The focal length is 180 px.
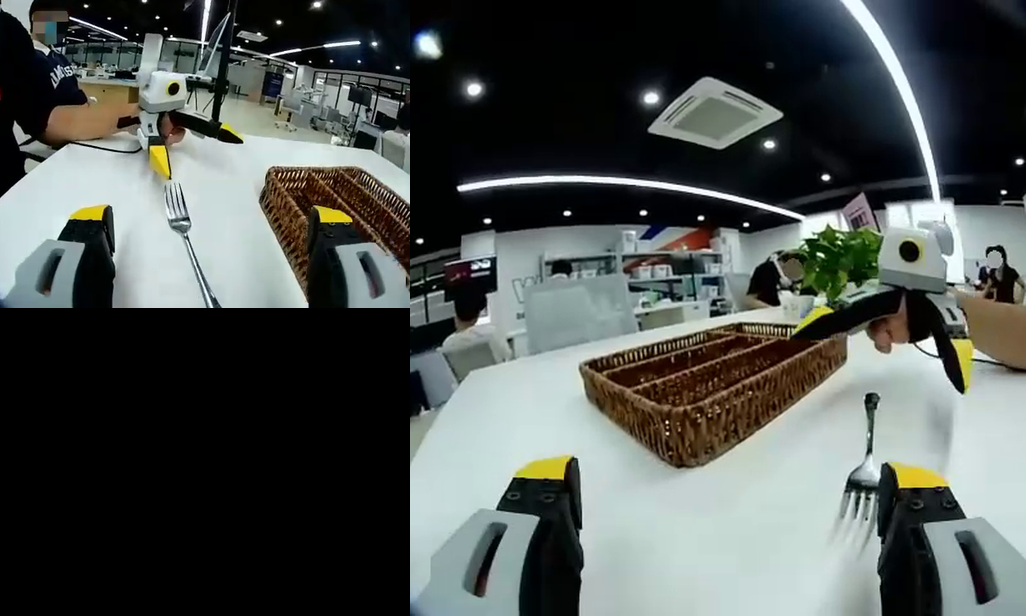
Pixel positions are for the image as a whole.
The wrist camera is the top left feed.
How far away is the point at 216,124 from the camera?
0.307 m

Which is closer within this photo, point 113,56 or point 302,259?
point 302,259

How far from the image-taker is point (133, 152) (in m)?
0.336

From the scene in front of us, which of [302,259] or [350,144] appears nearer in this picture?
[302,259]

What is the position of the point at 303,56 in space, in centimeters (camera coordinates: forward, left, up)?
(463.5, -341.0, 322.4)

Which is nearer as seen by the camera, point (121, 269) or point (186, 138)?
point (121, 269)

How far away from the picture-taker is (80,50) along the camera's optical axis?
453.4cm

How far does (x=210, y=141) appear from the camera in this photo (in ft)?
1.535

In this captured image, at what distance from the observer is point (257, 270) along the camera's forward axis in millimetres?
150

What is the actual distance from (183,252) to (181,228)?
0.110ft

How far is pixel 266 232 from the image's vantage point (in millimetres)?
203

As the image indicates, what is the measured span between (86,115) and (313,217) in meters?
0.413

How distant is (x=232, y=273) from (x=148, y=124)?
0.769 feet

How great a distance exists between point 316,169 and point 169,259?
25.5cm

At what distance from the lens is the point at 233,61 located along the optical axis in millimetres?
5265

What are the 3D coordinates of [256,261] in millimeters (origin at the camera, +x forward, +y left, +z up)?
(161, -54, -120)

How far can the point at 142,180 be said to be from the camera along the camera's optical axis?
0.864ft
